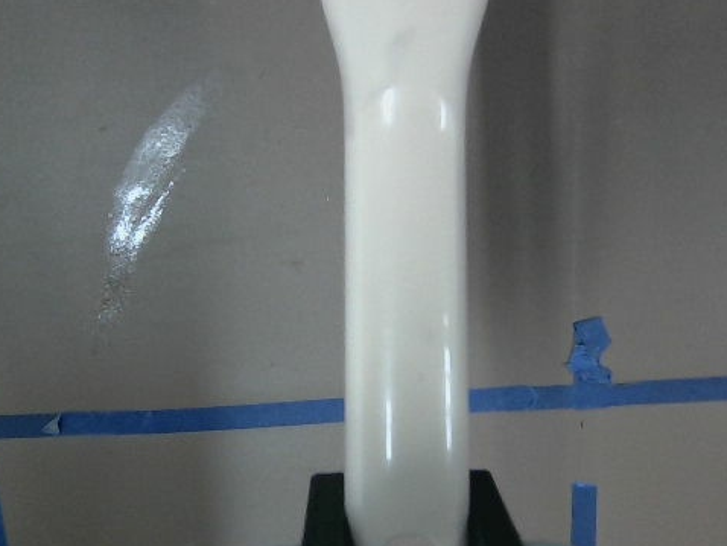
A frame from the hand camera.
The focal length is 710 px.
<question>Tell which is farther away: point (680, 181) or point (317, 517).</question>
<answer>My answer is point (680, 181).</answer>
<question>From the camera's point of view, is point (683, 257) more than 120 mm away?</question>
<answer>yep</answer>
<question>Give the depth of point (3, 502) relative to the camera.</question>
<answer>Its depth is about 288 mm.</answer>
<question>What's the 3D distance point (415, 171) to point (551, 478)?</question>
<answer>I get 198 mm.</answer>
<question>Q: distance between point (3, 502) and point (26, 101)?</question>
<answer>About 163 mm, straight-line.</answer>
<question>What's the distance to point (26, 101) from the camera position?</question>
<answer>Around 252 mm.</answer>
